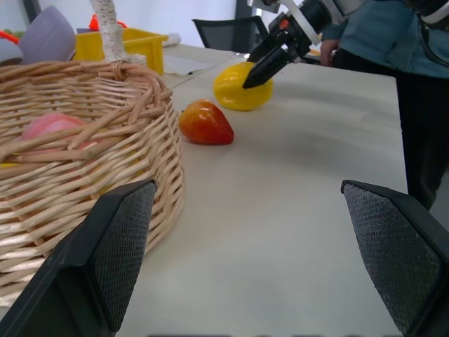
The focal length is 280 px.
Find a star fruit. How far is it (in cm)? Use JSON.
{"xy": [235, 91], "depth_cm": 40.8}
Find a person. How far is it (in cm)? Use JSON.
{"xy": [378, 34], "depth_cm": 85.4}
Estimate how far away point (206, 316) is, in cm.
16.7
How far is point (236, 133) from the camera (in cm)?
36.7
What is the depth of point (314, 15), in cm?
33.8
